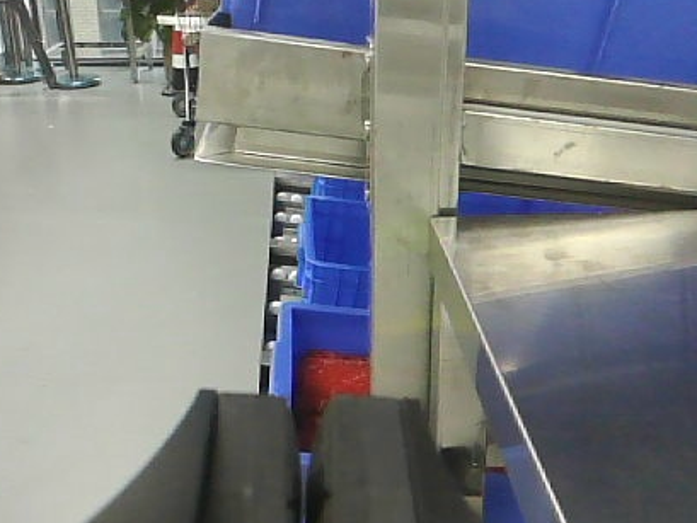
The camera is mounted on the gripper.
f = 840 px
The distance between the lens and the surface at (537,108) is 62.7 centimeters.
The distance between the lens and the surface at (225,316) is 189.7 centimeters.
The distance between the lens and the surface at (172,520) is 8.3 centimeters.
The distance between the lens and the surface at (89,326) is 178.5 centimeters.
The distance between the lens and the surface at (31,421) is 144.7 centimeters.
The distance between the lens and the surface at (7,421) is 144.7 centimeters.
